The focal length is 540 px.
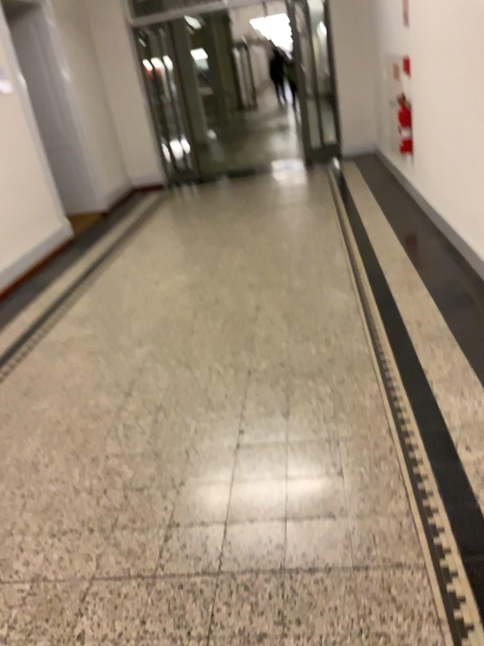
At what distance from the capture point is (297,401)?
236 centimetres

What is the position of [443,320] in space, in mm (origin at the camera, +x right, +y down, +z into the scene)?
(1114, 25, 2969)

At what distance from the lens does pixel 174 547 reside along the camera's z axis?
1.70 metres

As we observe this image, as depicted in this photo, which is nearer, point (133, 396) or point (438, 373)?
point (438, 373)

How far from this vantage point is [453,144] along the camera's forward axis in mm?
3445

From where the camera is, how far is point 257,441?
2135 mm

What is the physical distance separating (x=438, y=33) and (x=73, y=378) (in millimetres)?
3137

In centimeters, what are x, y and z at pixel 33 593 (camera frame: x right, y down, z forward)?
(-66, 88, 171)

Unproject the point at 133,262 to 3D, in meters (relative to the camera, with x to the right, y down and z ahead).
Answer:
(-0.87, -0.43, 4.39)

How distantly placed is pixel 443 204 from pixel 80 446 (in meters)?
2.96

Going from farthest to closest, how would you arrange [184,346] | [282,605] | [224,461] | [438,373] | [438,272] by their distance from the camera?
[438,272] → [184,346] → [438,373] → [224,461] → [282,605]

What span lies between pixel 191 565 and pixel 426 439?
967mm

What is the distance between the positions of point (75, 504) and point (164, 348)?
1.19 meters

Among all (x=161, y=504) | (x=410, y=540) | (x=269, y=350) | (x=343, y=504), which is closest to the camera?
(x=410, y=540)

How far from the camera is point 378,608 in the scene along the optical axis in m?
1.46

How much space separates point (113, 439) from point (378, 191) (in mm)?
3596

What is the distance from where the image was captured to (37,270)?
196 inches

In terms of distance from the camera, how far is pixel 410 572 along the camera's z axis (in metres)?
1.54

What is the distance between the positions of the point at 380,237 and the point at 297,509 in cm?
266

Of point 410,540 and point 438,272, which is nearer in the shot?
point 410,540

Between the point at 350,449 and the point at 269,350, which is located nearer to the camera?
the point at 350,449

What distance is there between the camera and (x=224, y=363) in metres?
2.78

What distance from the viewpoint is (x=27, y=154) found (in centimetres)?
498
